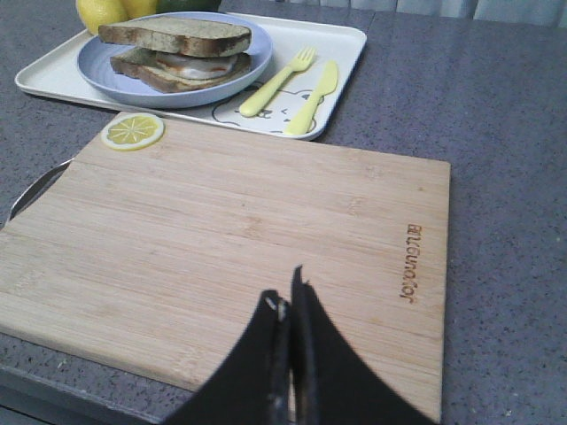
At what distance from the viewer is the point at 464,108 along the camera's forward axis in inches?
18.84

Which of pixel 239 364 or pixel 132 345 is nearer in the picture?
pixel 239 364

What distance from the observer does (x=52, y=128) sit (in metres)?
0.47

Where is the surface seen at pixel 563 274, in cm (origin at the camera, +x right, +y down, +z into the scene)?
(20.5, 5.3, 31.8)

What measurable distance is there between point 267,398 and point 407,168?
1.108ft

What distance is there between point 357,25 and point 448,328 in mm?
491

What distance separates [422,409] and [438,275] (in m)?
0.09

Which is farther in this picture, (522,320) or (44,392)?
(522,320)

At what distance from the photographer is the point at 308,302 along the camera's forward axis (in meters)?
0.10

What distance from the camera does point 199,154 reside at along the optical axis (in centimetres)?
40.2

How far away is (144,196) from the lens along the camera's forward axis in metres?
0.36

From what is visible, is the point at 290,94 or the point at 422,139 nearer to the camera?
the point at 422,139

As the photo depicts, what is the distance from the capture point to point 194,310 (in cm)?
28.5

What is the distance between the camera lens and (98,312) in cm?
28.6

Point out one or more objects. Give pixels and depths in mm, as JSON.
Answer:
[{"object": "yellow fork", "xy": [277, 81], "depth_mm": 505}, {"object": "white tray", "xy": [347, 38], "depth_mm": 598}, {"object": "lemon slice", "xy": [132, 132], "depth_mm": 423}, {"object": "bread", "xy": [174, 36], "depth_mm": 445}, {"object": "sandwich", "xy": [178, 55], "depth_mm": 484}, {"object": "wooden cutting board", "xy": [248, 239], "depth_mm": 327}]

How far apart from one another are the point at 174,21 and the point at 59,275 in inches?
12.83

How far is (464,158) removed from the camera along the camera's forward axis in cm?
41.5

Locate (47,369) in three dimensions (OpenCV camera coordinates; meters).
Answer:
(-0.145, 0.104, 0.273)
